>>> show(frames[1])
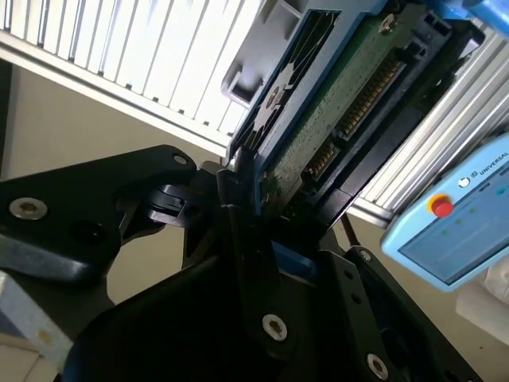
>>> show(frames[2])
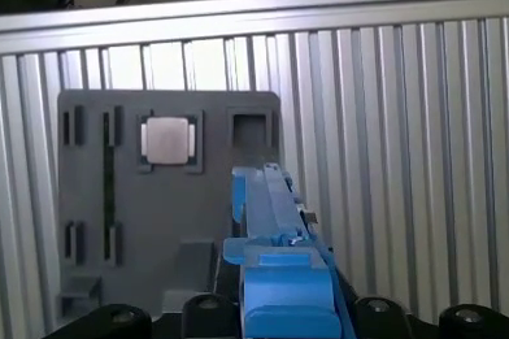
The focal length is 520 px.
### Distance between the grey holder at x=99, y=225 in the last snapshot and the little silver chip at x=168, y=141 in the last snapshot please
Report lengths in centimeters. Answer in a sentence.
That's roughly 10.4 cm.

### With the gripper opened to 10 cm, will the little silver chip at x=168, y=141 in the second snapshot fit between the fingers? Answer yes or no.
Yes

